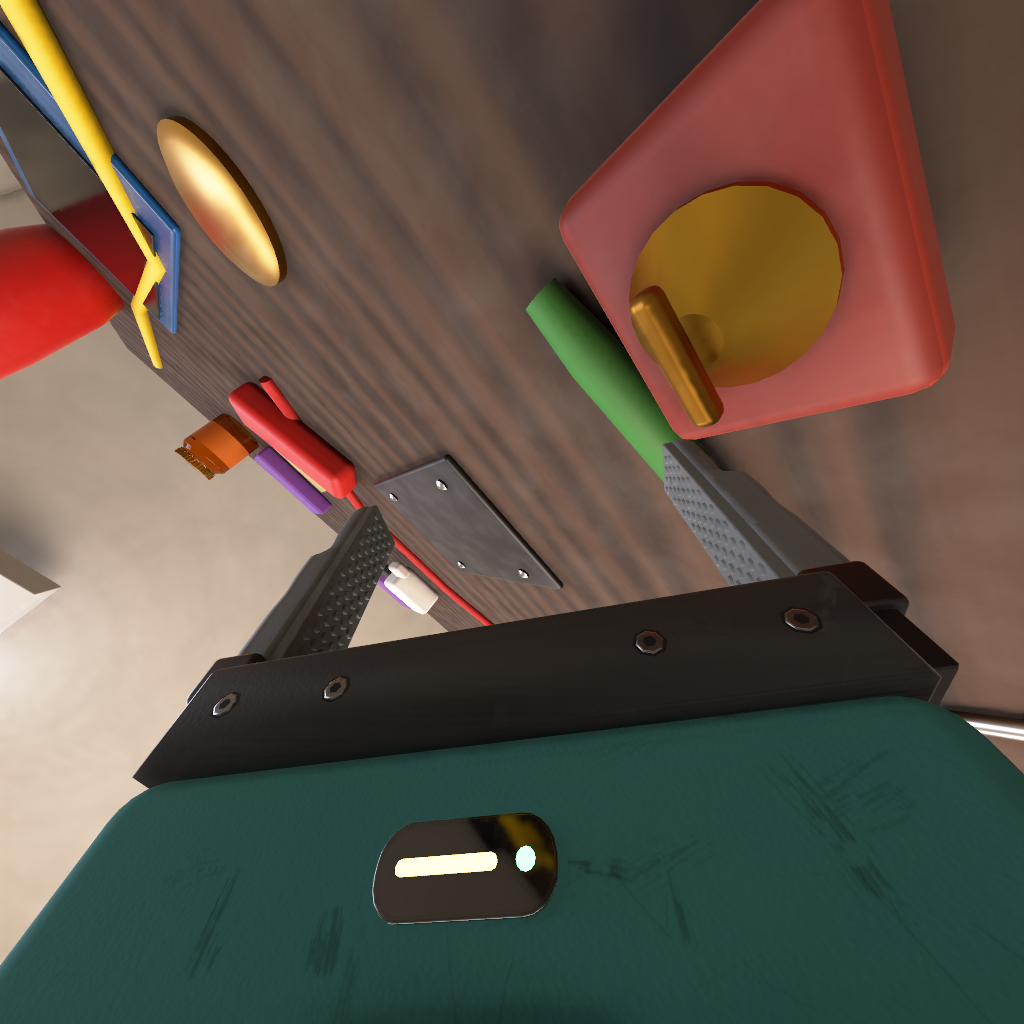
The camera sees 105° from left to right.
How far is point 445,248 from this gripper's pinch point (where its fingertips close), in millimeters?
165

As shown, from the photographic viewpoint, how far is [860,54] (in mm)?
75

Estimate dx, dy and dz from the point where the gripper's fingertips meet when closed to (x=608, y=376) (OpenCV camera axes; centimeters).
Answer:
(4.5, -6.1, 3.8)

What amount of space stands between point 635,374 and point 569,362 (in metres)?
0.033

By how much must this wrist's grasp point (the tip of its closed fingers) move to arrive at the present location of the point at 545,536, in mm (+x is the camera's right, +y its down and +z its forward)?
(34, 32, 267)

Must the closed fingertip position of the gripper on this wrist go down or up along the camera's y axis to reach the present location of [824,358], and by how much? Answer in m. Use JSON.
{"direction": "up", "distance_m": 0.038}

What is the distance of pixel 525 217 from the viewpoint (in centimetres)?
18.3

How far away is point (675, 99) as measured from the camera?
0.093 m

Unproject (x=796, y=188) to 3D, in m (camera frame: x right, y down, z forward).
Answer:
(0.066, -0.075, 0.090)

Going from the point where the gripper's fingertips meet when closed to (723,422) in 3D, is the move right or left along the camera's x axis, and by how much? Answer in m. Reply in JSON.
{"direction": "right", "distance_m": 0.076}

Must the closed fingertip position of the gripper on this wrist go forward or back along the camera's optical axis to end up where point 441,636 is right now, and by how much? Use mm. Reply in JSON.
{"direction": "back", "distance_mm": 85}

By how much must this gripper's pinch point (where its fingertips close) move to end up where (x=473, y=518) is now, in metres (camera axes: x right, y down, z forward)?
(-0.050, 0.014, 0.323)

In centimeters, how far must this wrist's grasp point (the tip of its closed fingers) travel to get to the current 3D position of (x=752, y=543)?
8.4

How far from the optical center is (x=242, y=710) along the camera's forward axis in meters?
0.064

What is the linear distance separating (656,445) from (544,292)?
3.68 inches

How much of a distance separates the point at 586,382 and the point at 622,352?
0.071 feet

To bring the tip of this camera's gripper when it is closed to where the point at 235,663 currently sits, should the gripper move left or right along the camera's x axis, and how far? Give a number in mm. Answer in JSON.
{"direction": "left", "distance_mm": 66}

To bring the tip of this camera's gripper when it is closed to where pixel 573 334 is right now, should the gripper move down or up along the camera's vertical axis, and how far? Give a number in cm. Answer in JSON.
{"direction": "up", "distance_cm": 8.0}

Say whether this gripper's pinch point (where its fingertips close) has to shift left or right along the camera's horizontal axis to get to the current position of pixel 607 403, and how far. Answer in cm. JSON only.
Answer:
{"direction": "right", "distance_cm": 4.7}

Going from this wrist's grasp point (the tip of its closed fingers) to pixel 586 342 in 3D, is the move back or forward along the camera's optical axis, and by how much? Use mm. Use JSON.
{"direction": "forward", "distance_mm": 34}
